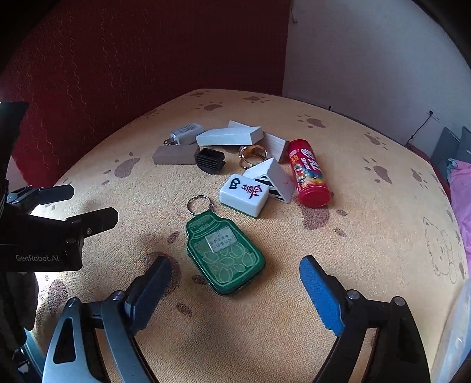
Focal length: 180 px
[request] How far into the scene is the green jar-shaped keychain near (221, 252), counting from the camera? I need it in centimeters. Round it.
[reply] 13cm
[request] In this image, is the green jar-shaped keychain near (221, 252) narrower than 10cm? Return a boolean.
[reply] True
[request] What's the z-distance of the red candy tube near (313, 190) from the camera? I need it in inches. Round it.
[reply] 6in
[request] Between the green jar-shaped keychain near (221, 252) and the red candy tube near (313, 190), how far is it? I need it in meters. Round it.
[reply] 0.10m
